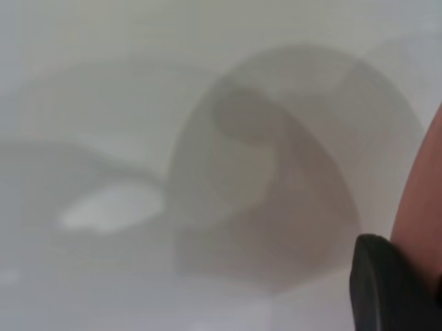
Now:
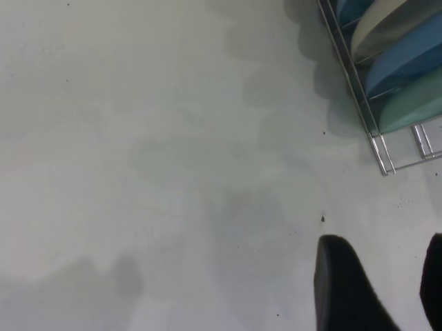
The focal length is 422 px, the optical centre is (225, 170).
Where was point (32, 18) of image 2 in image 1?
out of view
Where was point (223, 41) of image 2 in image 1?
out of view
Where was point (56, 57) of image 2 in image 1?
out of view
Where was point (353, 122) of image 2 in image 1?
out of view
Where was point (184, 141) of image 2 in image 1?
[368, 66]
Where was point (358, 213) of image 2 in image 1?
out of view
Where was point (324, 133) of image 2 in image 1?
out of view
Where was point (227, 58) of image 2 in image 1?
out of view
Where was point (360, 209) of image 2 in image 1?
out of view
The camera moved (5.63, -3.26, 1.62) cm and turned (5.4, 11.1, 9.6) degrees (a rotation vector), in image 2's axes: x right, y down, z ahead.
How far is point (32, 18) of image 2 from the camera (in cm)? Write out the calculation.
Same point in image 1: out of view, so can't triangulate
Estimated depth ~ 24.4 cm
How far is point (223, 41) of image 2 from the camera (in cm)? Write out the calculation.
Same point in image 1: out of view, so can't triangulate
Estimated depth ~ 33.1 cm
